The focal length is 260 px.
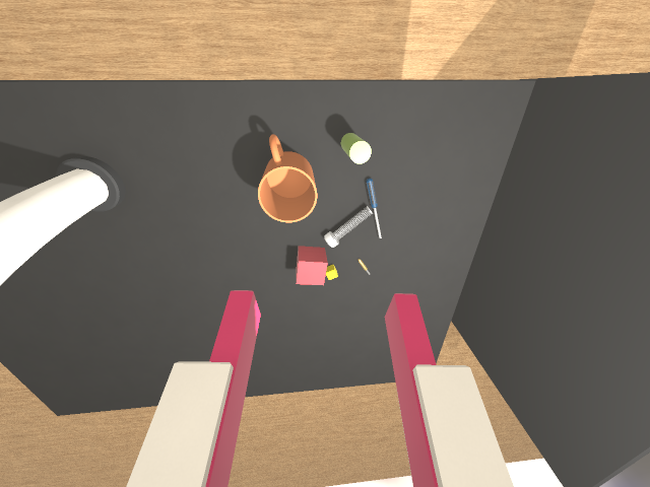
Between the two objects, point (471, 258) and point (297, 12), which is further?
point (297, 12)

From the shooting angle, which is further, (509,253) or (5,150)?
(509,253)

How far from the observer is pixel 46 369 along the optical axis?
2.147ft

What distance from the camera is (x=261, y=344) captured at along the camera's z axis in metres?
0.684

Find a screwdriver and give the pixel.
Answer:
(373,200)

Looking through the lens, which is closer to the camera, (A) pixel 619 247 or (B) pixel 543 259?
(A) pixel 619 247

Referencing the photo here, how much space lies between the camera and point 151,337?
2.074 ft

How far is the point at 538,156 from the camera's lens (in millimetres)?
643

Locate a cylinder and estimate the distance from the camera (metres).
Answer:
[355, 148], 0.367 metres

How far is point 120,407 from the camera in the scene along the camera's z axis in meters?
0.766

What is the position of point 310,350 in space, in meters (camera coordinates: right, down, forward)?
(-0.041, 0.301, 0.716)

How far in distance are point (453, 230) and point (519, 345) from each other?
461mm

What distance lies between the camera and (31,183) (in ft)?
1.400

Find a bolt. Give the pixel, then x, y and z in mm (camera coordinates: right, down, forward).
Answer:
(346,227), at (43, -31, 504)

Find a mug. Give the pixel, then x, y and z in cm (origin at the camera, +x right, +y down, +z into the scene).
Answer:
(286, 185), at (-7.0, -10.7, 46.6)

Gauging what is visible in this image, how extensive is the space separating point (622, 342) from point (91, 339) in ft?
3.752

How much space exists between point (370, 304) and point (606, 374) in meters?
0.491

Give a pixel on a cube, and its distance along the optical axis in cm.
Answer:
[311, 265], 49.8 cm

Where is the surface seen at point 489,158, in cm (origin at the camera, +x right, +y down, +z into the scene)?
(30.9, -16.0, 48.2)

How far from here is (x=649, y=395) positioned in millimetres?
457

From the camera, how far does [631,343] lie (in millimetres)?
479

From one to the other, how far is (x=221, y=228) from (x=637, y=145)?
0.775m
